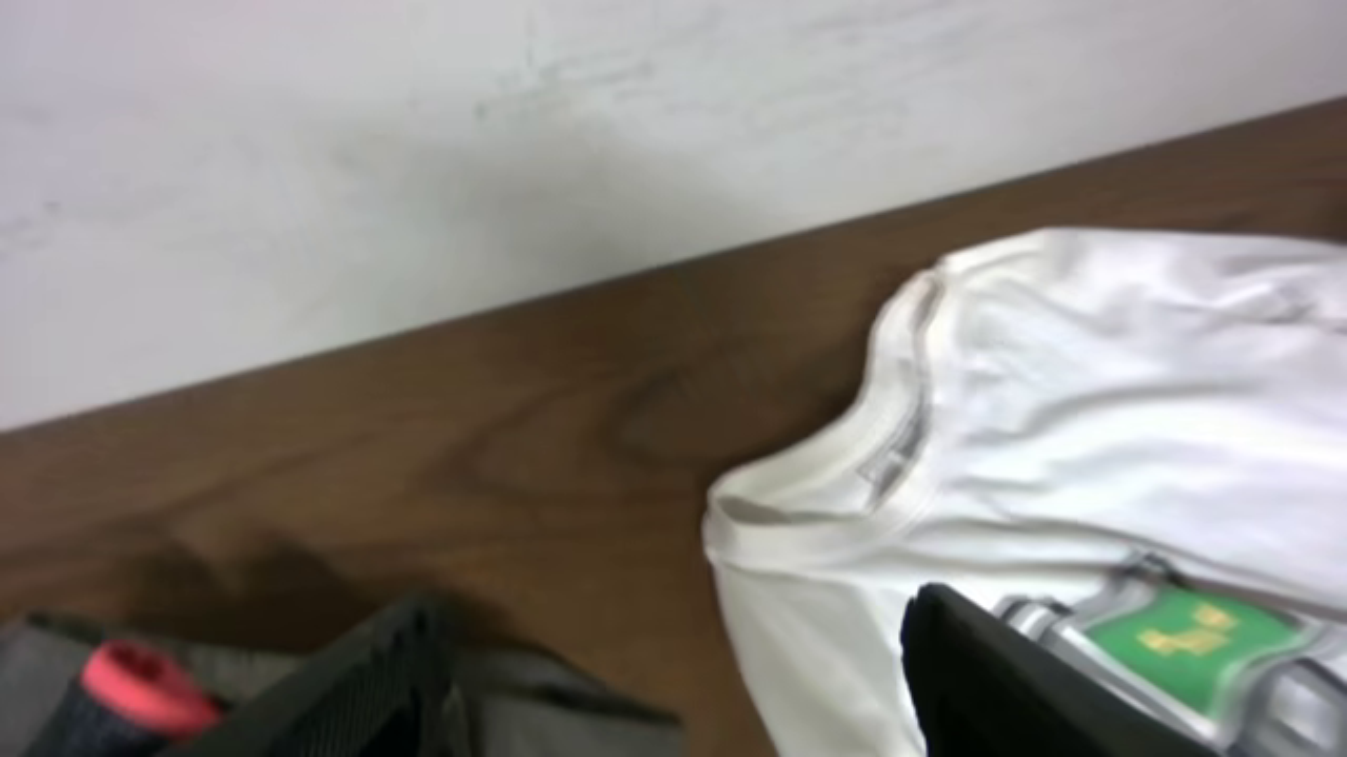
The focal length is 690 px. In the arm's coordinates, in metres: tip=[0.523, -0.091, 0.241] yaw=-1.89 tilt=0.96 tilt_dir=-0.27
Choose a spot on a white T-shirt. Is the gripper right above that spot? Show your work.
White T-shirt: pixel (1091, 423)
Going straight down, the gripper lands at: (714, 711)
Error right in the picture ≈ 0.200 m
Error up in the picture ≈ 0.135 m
Picture right, in the arm's axes = (cos(yaw), sin(yaw)) = (cos(-1.89), sin(-1.89)) = (-0.314, -0.949)
Picture up, in the arm's axes = (-sin(yaw), cos(yaw)) = (0.949, -0.314)
Move = error right × picture right + error up × picture up = 0.200 × (-0.314, -0.949) + 0.135 × (0.949, -0.314) = (0.065, -0.232) m
Target = tip + move = (0.523, -0.091) + (0.065, -0.232) = (0.588, -0.323) m
Length of the move = √(0.065² + (-0.232)²) = 0.241 m
Lined up (within 0.02 m)? 0.241 ≥ 0.02, so no
